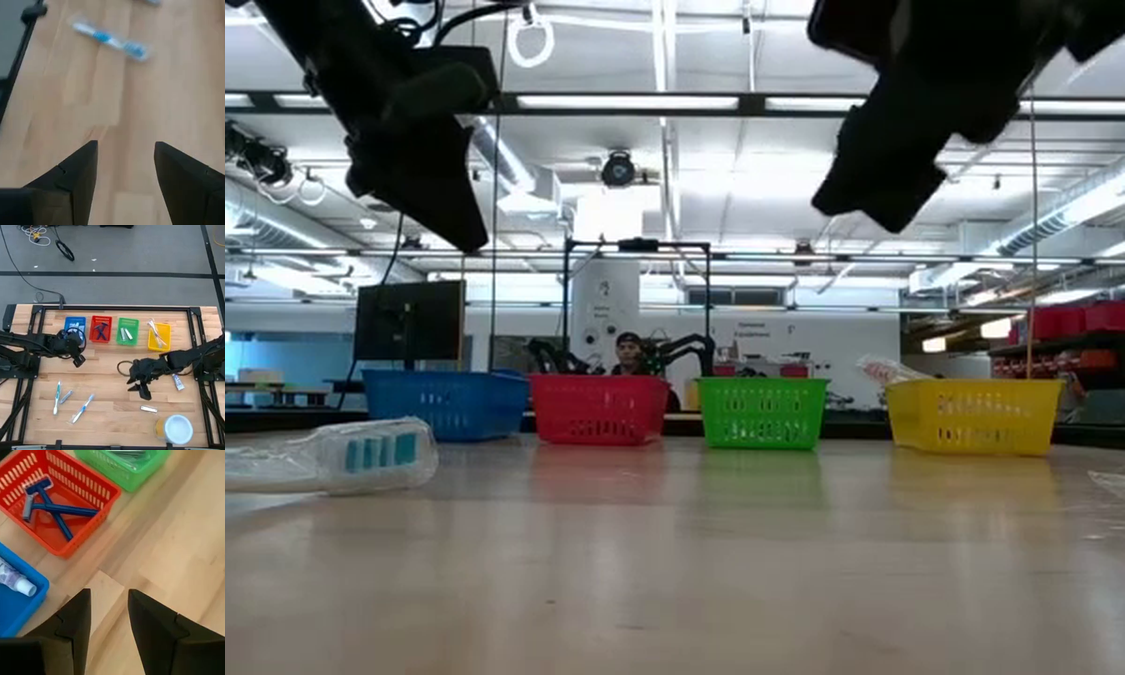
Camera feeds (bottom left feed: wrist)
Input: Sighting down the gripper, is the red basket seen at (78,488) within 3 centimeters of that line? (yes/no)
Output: no
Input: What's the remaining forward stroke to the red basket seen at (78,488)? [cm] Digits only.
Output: 21.3
